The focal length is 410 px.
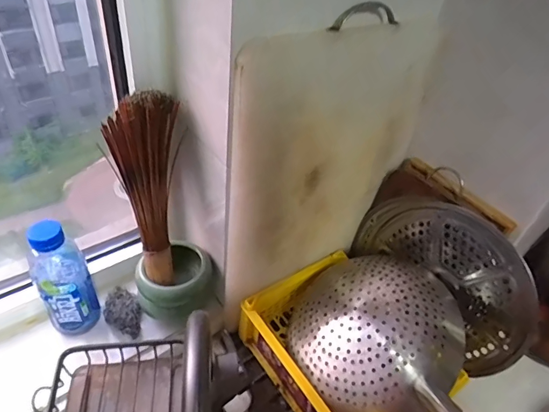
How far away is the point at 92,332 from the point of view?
657mm

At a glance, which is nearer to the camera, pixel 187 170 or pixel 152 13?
pixel 152 13

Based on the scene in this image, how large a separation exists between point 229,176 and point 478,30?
37.7 centimetres

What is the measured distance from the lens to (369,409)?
55.8cm

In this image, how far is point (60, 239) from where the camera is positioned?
0.54 meters

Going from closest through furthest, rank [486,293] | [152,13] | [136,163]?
[152,13], [136,163], [486,293]

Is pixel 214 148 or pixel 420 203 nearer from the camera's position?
pixel 214 148

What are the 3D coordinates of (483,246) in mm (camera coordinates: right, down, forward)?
(302, 58, 591)

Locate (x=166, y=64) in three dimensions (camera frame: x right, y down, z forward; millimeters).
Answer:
(-140, -183, 534)

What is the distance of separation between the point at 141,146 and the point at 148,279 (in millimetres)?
206

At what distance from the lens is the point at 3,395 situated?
591 mm

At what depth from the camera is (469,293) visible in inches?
24.86

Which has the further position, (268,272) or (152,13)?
(268,272)

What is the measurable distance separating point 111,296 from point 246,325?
22.9 centimetres

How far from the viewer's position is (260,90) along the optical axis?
0.45 meters

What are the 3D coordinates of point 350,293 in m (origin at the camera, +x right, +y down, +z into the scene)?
(0.113, 0.129, 0.609)

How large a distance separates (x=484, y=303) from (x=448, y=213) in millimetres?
145

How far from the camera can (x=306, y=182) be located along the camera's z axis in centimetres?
58.6

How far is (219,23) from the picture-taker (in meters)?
0.41

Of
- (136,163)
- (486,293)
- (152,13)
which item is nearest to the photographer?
(152,13)

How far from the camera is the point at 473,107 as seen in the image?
2.100 feet

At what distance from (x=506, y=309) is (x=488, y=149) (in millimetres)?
269

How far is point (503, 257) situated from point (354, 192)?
24.2 cm
